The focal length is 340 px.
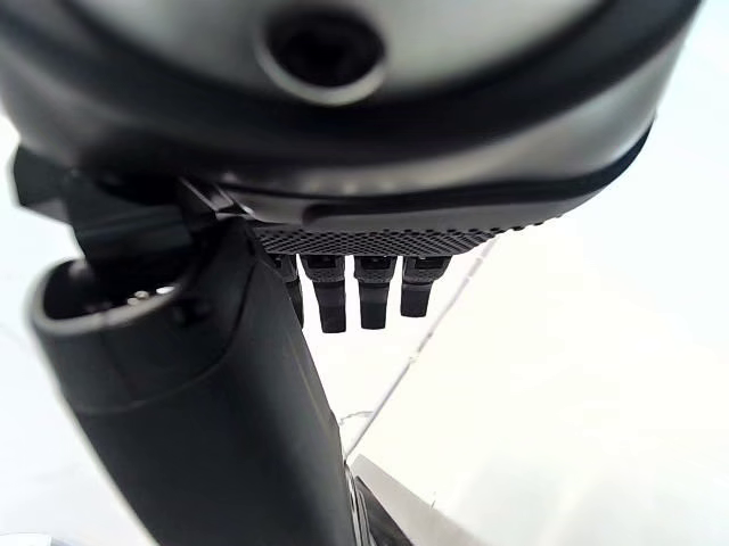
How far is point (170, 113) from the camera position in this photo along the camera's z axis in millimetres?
47

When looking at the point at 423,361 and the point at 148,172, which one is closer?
the point at 148,172

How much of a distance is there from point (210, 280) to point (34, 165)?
0.103 feet

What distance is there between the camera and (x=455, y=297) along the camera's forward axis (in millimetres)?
679

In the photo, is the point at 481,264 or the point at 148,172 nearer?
the point at 148,172

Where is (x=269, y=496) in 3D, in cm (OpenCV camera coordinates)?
(-1.8, 4.0, 6.6)

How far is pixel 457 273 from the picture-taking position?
27.19 inches

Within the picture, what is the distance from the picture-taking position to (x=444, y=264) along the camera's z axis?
0.442 ft

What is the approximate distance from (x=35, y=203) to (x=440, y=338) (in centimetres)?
65.2

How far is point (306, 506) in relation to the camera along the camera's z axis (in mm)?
73

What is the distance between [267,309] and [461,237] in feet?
0.161

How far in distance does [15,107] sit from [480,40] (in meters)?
0.063

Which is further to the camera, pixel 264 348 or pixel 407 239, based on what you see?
pixel 407 239

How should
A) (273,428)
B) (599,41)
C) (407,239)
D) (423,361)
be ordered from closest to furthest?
(599,41) < (273,428) < (407,239) < (423,361)

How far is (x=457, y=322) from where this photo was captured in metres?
0.664

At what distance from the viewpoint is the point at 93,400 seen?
0.164 ft

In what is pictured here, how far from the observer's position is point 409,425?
52.5 cm

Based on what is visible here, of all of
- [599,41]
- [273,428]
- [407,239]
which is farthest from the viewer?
[407,239]

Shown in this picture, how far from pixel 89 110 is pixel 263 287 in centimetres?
3.5

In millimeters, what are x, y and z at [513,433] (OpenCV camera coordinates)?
(170, 169, 390)

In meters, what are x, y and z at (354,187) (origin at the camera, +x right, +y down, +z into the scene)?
(-0.001, -0.017, 0.058)

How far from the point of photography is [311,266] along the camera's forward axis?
0.141m

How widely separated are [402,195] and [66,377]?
0.193ft
